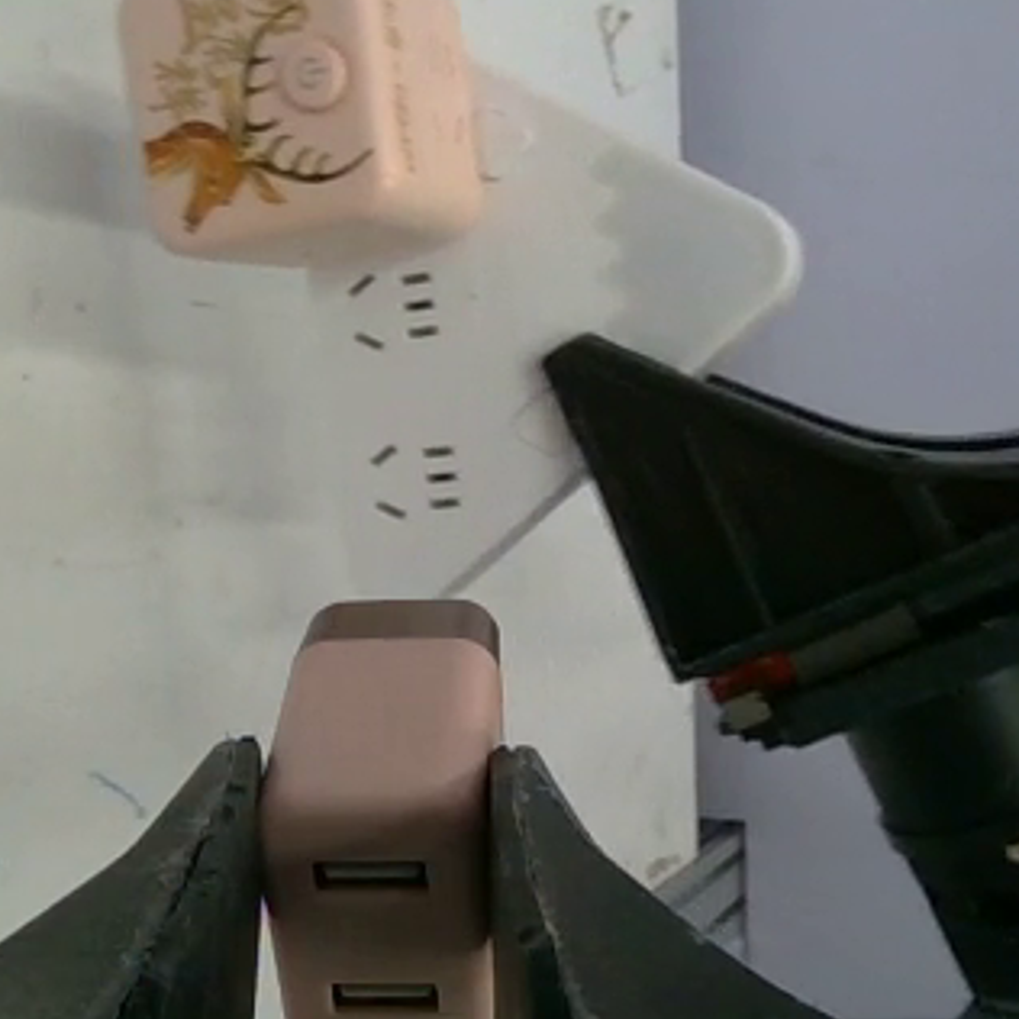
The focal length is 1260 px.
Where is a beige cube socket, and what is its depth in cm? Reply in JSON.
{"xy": [295, 62], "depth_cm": 23.7}
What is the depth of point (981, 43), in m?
0.684
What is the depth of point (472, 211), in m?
0.277
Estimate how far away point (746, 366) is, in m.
0.759
